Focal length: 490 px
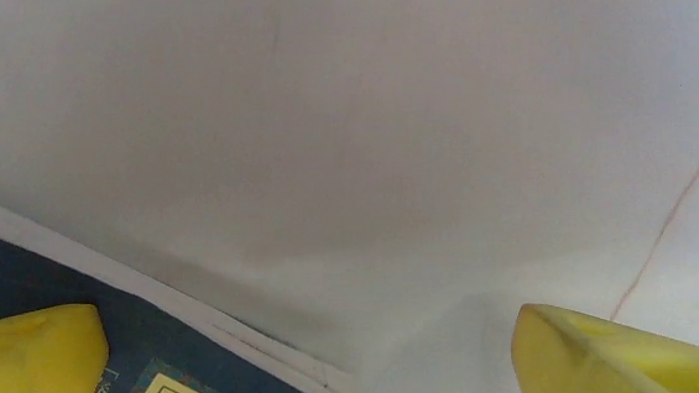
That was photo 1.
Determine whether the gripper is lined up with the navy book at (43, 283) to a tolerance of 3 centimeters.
Nope.

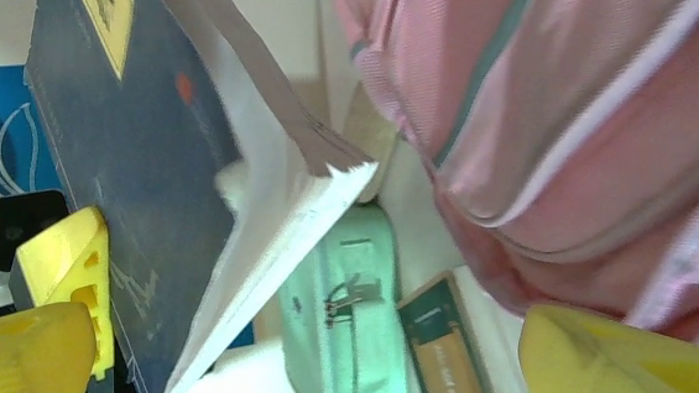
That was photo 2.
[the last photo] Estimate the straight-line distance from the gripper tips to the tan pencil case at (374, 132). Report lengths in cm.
38.2 centimeters.

